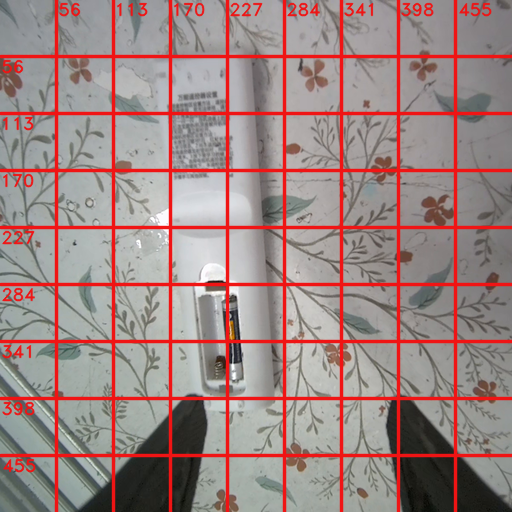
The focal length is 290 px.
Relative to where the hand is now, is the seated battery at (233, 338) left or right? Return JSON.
{"estimate": "left"}
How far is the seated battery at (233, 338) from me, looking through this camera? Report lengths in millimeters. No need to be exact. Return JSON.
{"estimate_mm": 157}
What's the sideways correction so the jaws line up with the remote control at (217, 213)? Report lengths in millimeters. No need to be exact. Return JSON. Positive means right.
{"right_mm": -39}
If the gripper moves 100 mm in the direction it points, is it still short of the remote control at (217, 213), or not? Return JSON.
{"estimate": false}
